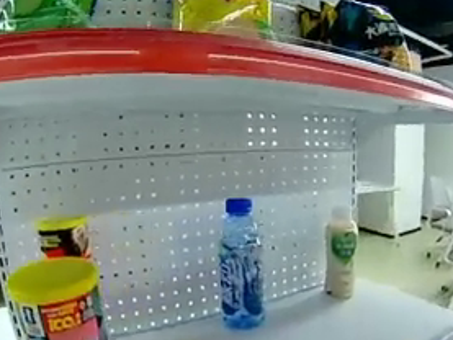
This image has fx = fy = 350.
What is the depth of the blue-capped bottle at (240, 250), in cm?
55.3
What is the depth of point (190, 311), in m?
0.58
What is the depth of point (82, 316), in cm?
19.5
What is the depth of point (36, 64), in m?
0.18
